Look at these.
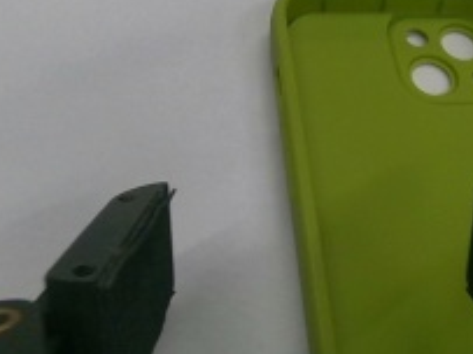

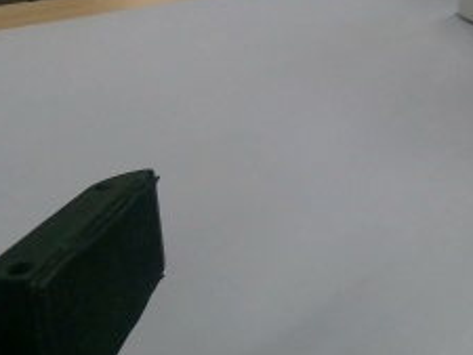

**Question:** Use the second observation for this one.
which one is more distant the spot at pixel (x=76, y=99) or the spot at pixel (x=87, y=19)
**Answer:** the spot at pixel (x=87, y=19)

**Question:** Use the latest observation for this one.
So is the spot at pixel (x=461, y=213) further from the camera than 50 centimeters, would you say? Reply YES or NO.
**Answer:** NO

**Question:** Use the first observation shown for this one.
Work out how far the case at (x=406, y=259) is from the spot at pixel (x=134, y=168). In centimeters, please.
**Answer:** 7 centimeters or so.

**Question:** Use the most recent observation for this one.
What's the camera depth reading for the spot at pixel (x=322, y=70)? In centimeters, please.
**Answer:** About 33 centimeters from the camera.

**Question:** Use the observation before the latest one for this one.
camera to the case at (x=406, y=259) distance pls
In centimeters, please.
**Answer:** Estimated at 12 centimeters.

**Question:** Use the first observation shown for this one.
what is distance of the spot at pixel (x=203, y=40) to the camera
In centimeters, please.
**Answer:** Roughly 15 centimeters from the viewpoint.

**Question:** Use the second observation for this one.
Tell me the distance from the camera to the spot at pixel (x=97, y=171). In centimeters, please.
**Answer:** Roughly 25 centimeters.

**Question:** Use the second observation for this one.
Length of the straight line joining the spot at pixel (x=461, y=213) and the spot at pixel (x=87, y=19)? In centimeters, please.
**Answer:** Straight line: 32 centimeters.

